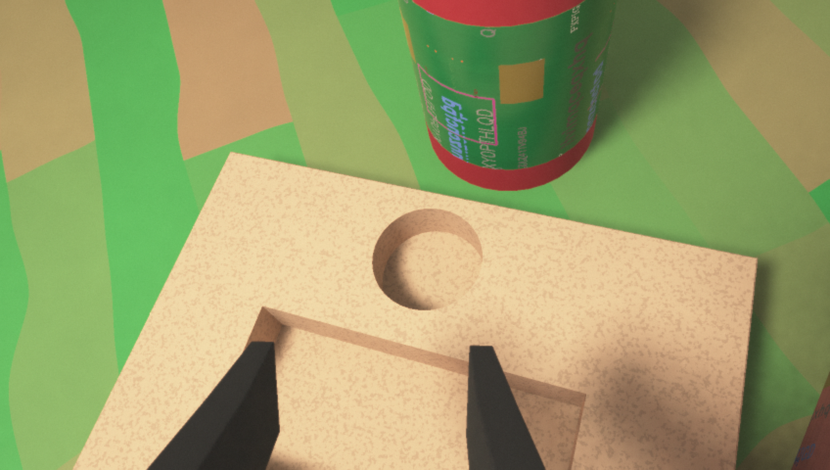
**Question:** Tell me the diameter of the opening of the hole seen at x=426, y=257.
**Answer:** 3.5 cm

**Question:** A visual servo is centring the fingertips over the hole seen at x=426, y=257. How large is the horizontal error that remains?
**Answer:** 5.5 cm

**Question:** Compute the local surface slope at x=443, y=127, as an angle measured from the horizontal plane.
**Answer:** 90 deg

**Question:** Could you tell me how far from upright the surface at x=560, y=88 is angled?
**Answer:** 0 deg

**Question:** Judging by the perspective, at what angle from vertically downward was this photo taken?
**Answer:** 27 deg

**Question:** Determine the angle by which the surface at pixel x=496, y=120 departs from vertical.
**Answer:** 0 deg

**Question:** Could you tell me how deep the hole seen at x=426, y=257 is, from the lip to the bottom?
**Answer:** 1.7 cm

